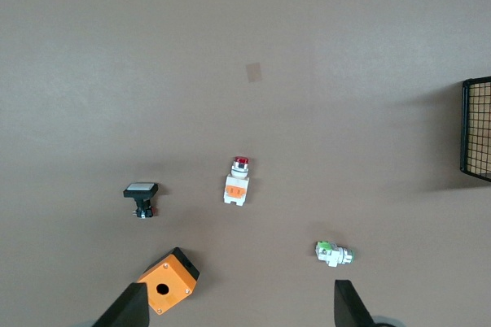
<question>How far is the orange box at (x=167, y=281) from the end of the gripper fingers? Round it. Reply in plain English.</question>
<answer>Distance is 42 centimetres.</answer>
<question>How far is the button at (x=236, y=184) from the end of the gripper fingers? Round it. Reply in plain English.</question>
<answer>Distance is 37 centimetres.</answer>
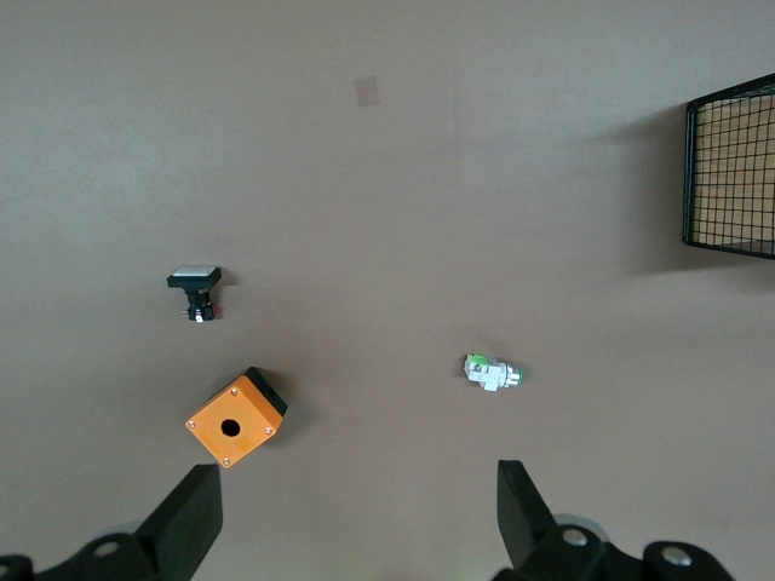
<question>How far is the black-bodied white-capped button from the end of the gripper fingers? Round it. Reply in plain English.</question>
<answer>Distance is 42 centimetres.</answer>
